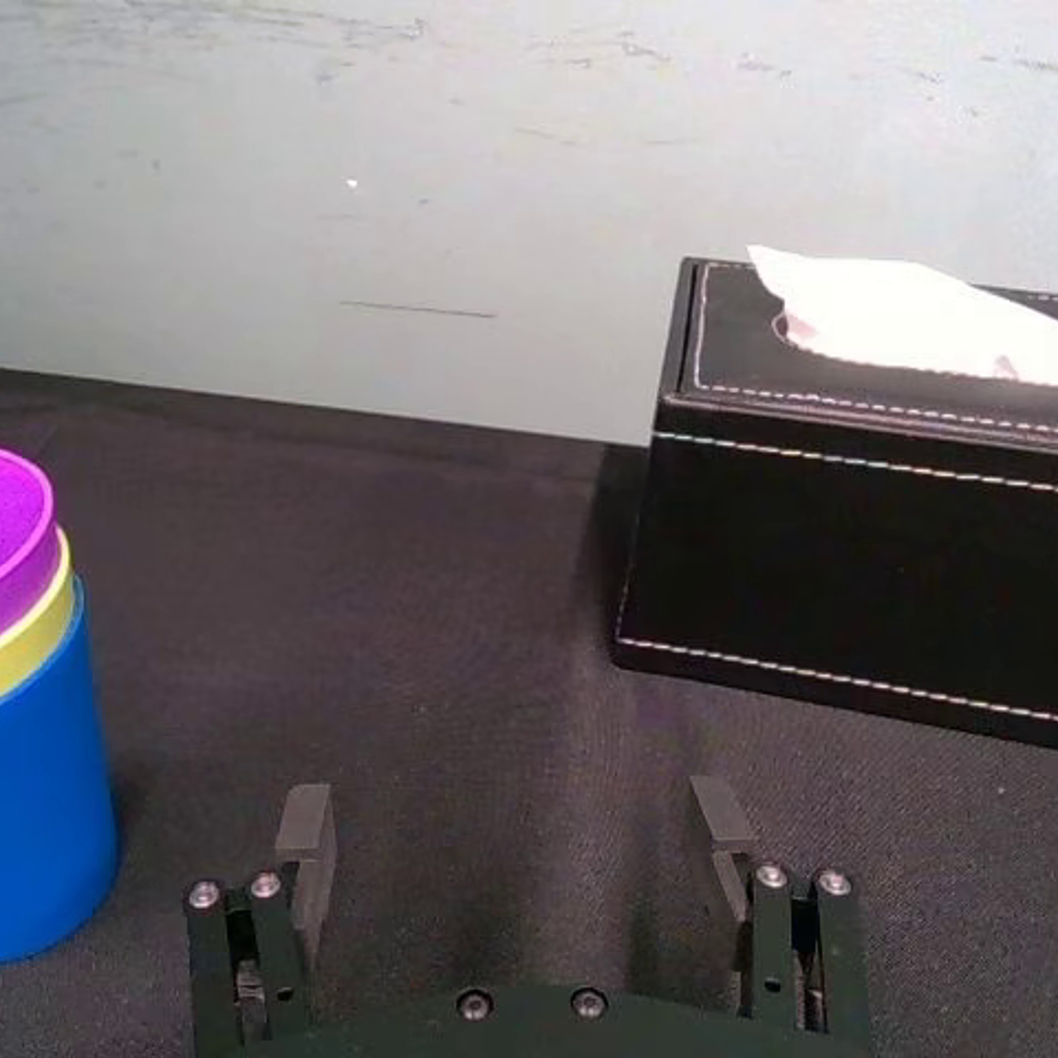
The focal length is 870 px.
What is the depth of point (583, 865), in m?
0.221
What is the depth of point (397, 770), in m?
0.245
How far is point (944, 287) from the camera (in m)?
0.252
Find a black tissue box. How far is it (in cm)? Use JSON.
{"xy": [913, 545], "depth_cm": 22.9}
